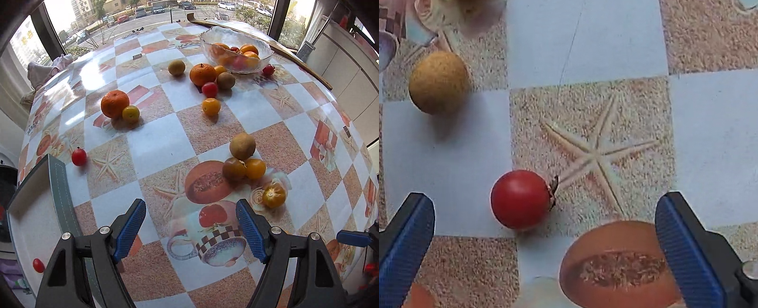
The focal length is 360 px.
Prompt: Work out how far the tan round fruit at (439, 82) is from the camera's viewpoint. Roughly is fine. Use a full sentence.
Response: Seen from the camera, the tan round fruit at (439, 82) lies at a depth of 129 mm.

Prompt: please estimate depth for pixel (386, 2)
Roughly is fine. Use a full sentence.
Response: As far as I can tell, pixel (386, 2) is 155 mm from the camera.

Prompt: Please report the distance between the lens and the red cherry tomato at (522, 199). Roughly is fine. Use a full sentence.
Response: From the lens, the red cherry tomato at (522, 199) is about 128 mm away.

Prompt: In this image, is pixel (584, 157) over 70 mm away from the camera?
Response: Yes

